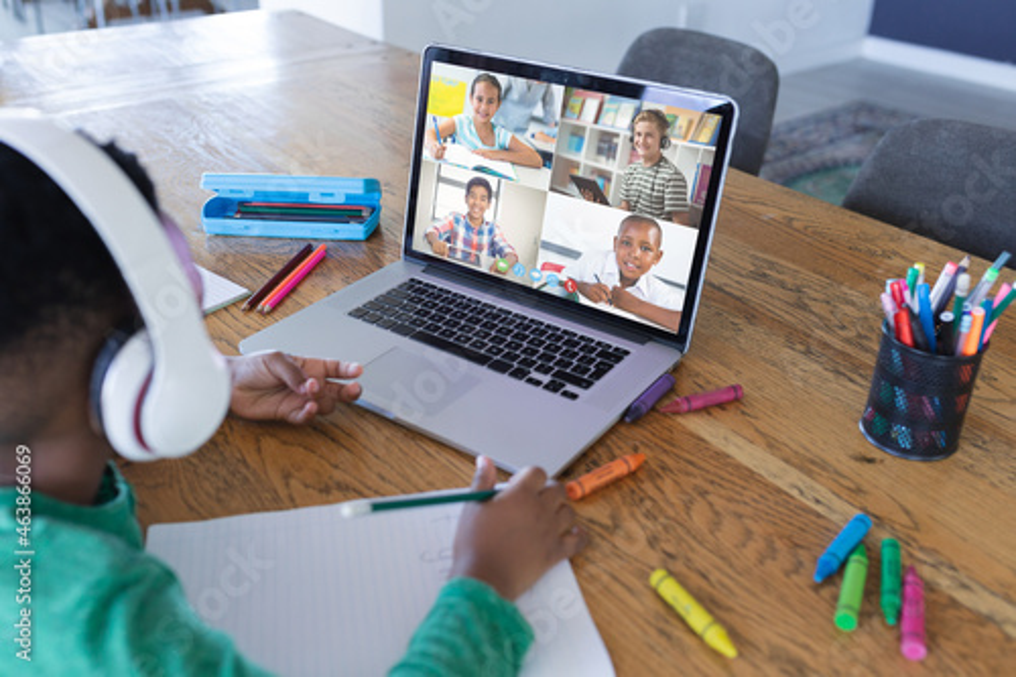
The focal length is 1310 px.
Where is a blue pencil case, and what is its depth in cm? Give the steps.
Position in the image: (291, 206)
Edge pixels: (204, 206), (378, 208)
Size in the image = sqrt((378 - 204)^2 + (208 - 206)^2) = 174 px
True size: about 19.5 cm
Depth = focal length * true size / size in the image = 1310 * 19.5 / 174 = 146.8 cm
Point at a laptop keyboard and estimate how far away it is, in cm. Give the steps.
Position in the image: (494, 336)
Edge pixels: (352, 310), (608, 371)
Size in the image = sqrt((608 - 352)^2 + (371 - 310)^2) = 263 px
True size: about 24.8 cm
Depth = focal length * true size / size in the image = 1310 * 24.8 / 263 = 123.5 cm
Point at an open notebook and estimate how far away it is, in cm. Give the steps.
Position in the image: (352, 590)
Edge pixels: (149, 549), (592, 623)
Size in the image = sqrt((592 - 149)^2 + (623 - 549)^2) = 449 px
True size: about 33.4 cm
Depth = focal length * true size / size in the image = 1310 * 33.4 / 449 = 97.4 cm
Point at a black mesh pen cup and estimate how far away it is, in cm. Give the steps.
Position in the image: (917, 401)
Edge pixels: (903, 456), (929, 352)
Size in the image = sqrt((929 - 903)^2 + (456 - 352)^2) = 107 px
True size: about 8.9 cm
Depth = focal length * true size / size in the image = 1310 * 8.9 / 107 = 109.0 cm
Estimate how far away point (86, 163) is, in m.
0.815
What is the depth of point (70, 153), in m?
0.815
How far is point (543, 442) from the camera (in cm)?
109.8
